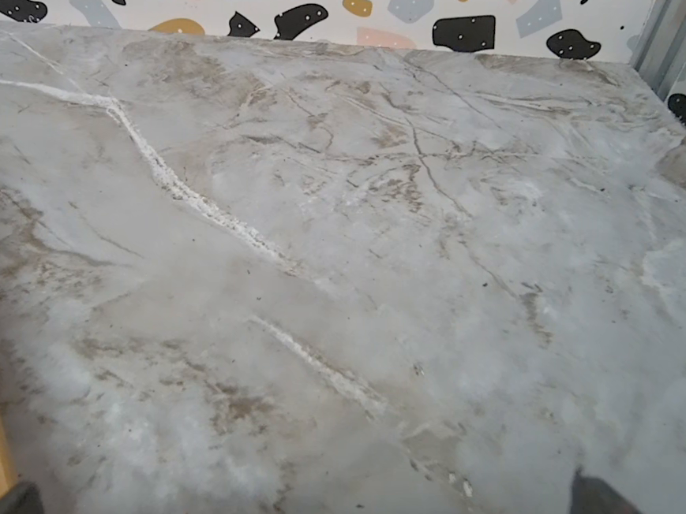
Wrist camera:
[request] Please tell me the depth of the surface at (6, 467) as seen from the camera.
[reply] 16.1 centimeters.
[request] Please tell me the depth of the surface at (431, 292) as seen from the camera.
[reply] 26.1 centimeters.
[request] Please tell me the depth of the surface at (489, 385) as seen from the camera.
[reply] 23.1 centimeters.
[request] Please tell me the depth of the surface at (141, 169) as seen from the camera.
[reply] 30.0 centimeters.
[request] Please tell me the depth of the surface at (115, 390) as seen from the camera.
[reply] 20.9 centimeters.
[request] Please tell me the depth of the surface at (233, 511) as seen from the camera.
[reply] 18.6 centimeters.
